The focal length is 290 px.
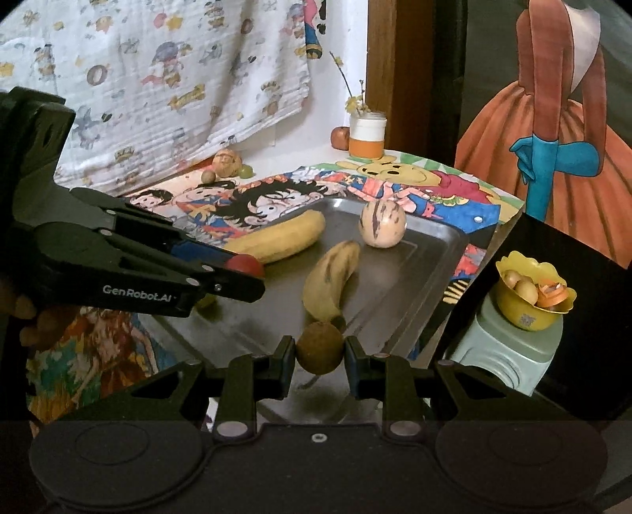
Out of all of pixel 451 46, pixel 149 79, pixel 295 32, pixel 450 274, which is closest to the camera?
pixel 450 274

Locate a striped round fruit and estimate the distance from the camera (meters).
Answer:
[382,223], 0.279 meters

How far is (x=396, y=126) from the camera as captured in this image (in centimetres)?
65.4

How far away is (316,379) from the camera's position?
0.577 ft

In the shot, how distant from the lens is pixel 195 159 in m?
0.484

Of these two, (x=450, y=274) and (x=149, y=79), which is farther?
(x=149, y=79)

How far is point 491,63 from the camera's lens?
52.2 cm

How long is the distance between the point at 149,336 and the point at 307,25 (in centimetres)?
67.7

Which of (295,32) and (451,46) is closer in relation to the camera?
(295,32)

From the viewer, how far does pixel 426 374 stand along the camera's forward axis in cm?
8.4

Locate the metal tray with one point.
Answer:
(442, 253)

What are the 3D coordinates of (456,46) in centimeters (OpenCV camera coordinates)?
(37.4, -61.7, 56.6)

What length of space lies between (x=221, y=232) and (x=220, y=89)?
0.307 m

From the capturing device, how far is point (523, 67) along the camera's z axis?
464mm

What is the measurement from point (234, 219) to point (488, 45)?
0.769m

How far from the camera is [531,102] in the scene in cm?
50.1

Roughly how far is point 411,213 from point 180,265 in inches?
11.78

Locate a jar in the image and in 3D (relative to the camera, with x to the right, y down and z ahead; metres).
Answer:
(366,137), at (0.101, -0.290, 0.581)

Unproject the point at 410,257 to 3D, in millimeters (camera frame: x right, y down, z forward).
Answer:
(92, -15, 288)

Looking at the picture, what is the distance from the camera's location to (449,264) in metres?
0.257
